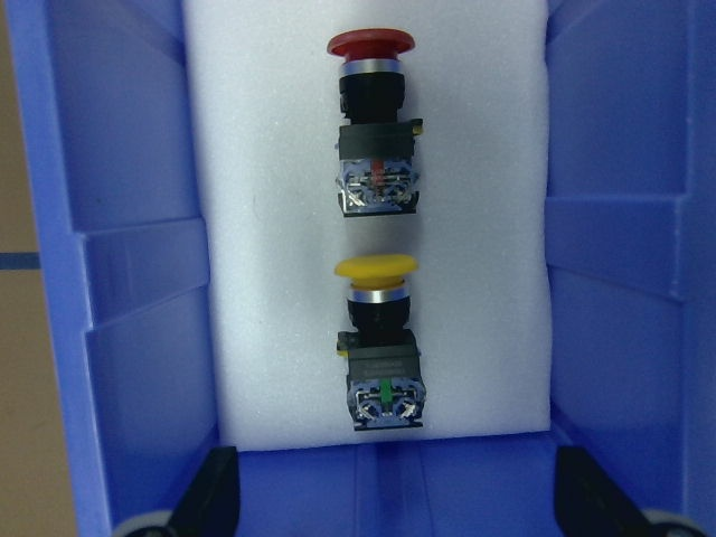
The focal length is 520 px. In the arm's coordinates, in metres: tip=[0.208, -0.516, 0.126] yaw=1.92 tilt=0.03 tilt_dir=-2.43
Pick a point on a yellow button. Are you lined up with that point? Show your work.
Yellow button: at (377, 337)
Going straight down, the gripper lands at: (391, 384)
Error right in the picture ≈ -0.006 m
Error up in the picture ≈ 0.021 m
Picture right, in the arm's axes = (cos(yaw), sin(yaw)) = (cos(1.92), sin(1.92)) = (-0.342, 0.940)
Picture up, in the arm's axes = (-sin(yaw), cos(yaw)) = (-0.940, -0.342)
Move = error right × picture right + error up × picture up = -0.006 × (-0.342, 0.940) + 0.021 × (-0.940, -0.342) = (-0.018, -0.013) m
New position = tip + move = (0.208, -0.516) + (-0.018, -0.013) = (0.190, -0.529) m
Distance to move = √((-0.018)² + (-0.013)²) = 0.022 m
Lined up (within 0.02 m)? 0.022 ≥ 0.02, so no
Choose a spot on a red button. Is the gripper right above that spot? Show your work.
Red button: at (374, 135)
Going straight down, the gripper lands at: (391, 384)
Error right in the picture ≈ -0.007 m
Error up in the picture ≈ 0.110 m
Picture right, in the arm's axes = (cos(yaw), sin(yaw)) = (cos(1.92), sin(1.92)) = (-0.342, 0.940)
Picture up, in the arm's axes = (-sin(yaw), cos(yaw)) = (-0.940, -0.342)
Move = error right × picture right + error up × picture up = -0.007 × (-0.342, 0.940) + 0.110 × (-0.940, -0.342) = (-0.101, -0.044) m
New position = tip + move = (0.208, -0.516) + (-0.101, -0.044) = (0.107, -0.560) m
Distance to move = √((-0.101)² + (-0.044)²) = 0.110 m
Lined up (within 0.02 m)? 0.110 ≥ 0.02, so no
